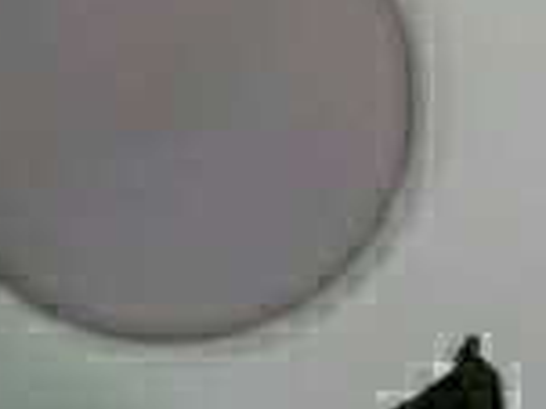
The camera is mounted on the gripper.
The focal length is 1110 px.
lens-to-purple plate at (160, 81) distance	51.4 cm.
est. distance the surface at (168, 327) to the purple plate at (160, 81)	11.1 cm.
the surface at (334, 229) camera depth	51.0 cm.
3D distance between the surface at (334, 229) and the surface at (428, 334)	7.6 cm.
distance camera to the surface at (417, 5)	54.8 cm.
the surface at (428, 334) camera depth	53.9 cm.
